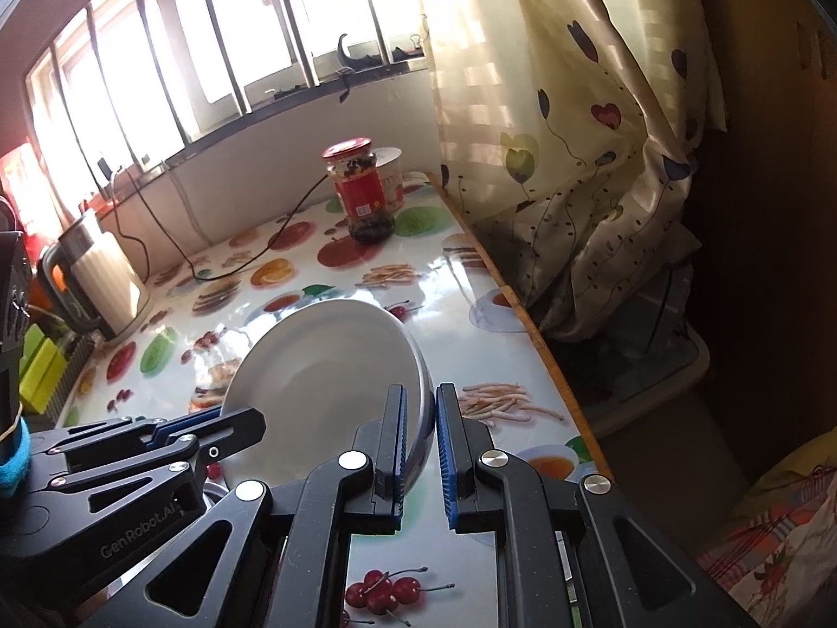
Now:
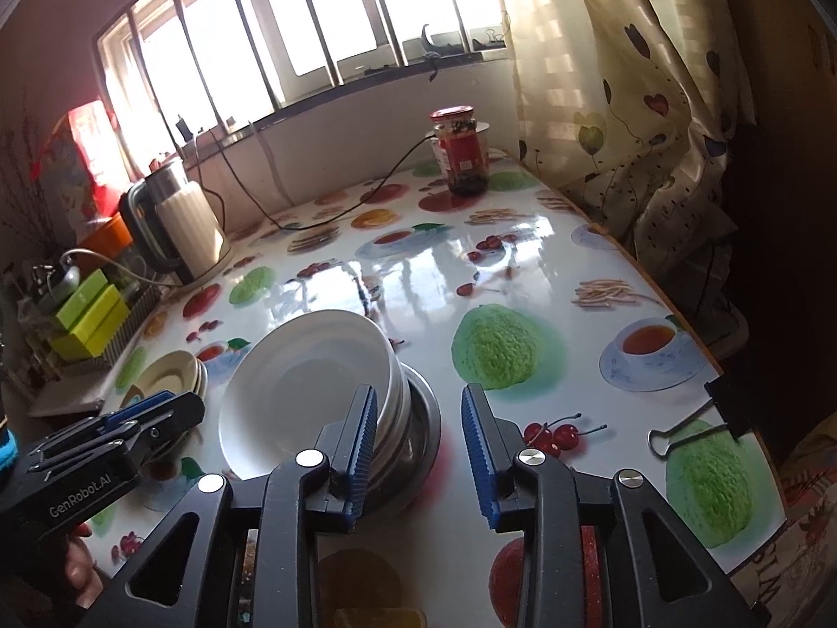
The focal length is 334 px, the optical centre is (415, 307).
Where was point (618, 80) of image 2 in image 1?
[559, 88]
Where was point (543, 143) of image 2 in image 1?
[467, 168]
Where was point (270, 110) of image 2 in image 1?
[181, 145]
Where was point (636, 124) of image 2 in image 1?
[579, 142]
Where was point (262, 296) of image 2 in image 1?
[164, 366]
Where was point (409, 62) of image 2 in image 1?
[320, 81]
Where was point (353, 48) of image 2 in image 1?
[264, 69]
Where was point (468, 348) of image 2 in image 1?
hidden
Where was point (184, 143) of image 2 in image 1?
[105, 183]
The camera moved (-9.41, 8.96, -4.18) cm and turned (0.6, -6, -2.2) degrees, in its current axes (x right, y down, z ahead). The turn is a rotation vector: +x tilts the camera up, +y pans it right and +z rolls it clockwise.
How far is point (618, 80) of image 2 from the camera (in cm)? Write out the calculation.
Same point in image 1: (559, 88)
Lens distortion: too large to triangulate
Depth by eye ≈ 41.6 cm
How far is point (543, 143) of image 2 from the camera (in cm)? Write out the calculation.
Same point in image 1: (467, 168)
Lens distortion: too large to triangulate
Depth by eye ≈ 53.2 cm
